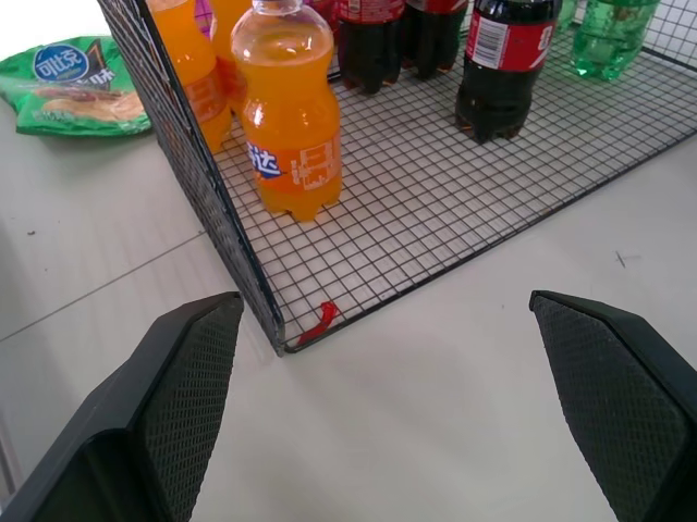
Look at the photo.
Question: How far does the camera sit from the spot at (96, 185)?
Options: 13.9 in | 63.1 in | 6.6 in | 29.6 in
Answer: 13.9 in

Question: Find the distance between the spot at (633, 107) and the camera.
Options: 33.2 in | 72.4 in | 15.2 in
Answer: 15.2 in

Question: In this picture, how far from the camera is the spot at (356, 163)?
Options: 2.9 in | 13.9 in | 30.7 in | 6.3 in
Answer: 13.9 in

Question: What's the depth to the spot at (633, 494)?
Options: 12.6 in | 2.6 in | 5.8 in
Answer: 2.6 in

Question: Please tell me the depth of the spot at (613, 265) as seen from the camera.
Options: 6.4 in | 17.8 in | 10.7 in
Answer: 10.7 in

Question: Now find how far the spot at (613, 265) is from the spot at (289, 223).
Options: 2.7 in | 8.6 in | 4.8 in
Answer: 8.6 in

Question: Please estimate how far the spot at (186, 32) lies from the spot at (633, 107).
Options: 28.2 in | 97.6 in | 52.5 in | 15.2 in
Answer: 15.2 in

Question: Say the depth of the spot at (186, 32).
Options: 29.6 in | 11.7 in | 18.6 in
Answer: 11.7 in

